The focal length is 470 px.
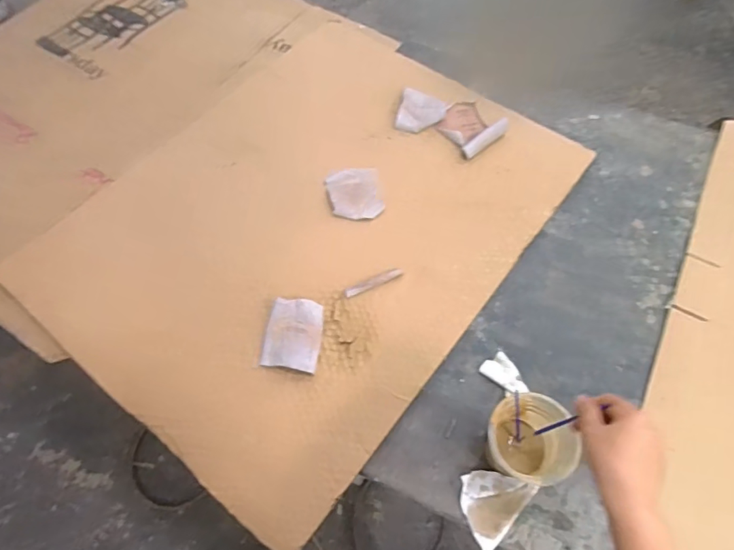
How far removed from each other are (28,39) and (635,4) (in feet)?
6.922

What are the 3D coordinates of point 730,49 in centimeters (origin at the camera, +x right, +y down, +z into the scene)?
(148.5, -92.0, 192.1)

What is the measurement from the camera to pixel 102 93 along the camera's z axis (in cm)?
106.8

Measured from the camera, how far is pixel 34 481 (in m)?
1.274

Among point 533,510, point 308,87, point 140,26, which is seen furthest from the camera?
point 140,26

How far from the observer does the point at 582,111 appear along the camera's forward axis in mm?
1063

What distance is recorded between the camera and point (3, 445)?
1311 millimetres

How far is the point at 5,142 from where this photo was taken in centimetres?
99.1

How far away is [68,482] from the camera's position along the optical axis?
127.5 centimetres

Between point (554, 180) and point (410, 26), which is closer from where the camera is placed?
point (554, 180)

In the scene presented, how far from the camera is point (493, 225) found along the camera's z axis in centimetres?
90.2

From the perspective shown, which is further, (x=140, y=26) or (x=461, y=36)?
(x=461, y=36)

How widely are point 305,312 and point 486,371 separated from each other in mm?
321

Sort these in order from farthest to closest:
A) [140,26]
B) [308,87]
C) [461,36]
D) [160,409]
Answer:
[461,36]
[140,26]
[308,87]
[160,409]

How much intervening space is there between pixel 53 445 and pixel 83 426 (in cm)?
9.1

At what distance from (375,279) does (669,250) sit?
1.836ft

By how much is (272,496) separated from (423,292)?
1.334 feet

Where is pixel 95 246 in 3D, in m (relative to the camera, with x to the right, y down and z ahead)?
(-0.493, -0.051, 0.855)

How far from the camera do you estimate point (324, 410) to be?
74.0cm

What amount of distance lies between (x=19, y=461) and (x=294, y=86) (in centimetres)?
125.4

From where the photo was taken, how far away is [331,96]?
1055 millimetres

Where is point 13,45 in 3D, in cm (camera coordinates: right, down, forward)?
(-83.6, -54.3, 111.4)

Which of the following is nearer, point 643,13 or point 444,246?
point 444,246
